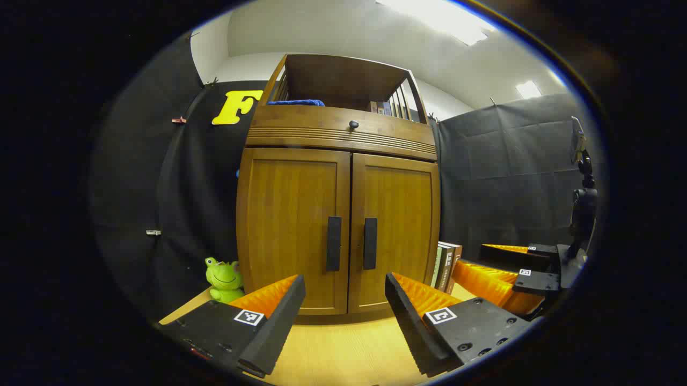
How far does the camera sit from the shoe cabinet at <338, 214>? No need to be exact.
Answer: 42 cm
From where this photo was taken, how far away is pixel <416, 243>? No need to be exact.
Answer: 45 cm
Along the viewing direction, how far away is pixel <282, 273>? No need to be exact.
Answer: 38 cm
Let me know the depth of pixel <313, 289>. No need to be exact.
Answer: 39 cm
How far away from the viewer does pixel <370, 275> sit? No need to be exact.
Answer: 42 cm
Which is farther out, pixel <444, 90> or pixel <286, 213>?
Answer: Pixel <444, 90>
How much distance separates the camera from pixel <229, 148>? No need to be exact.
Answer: 77 cm
